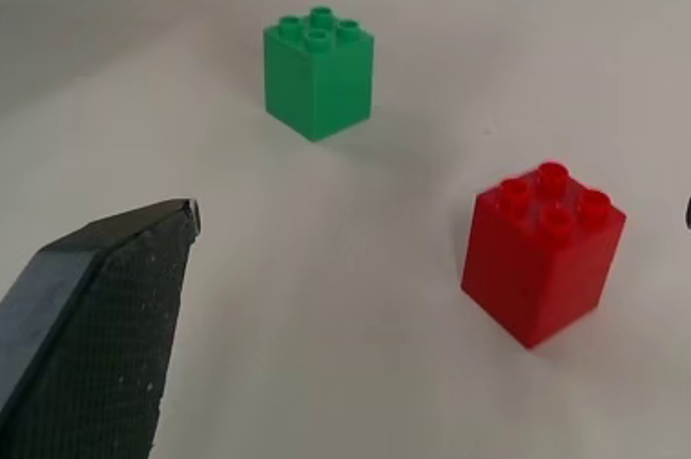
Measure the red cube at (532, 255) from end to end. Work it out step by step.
Physical span ≈ 4.8 cm
Edge pixels: (483, 309), (594, 190)
Span in the image = √((594 − 483)² + (309 − 190)²) = 163 px
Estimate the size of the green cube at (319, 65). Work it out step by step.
Physical span ≈ 5.2 cm
Edge pixels: (319, 8), (319, 139)
Span in the image = 139 − 8 = 131 px
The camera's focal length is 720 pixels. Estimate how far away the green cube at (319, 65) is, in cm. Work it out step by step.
Depth = focal length × physical span / span in the image = 720 × 5.2 / 131 = 28.6 cm
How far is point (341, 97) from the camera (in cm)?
28.5
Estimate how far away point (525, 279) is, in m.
0.199
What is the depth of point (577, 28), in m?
0.396
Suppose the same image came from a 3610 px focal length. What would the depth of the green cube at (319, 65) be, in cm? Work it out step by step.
Depth = focal length × physical span / span in the image = 3610 × 5.2 / 131 = 143.3 cm
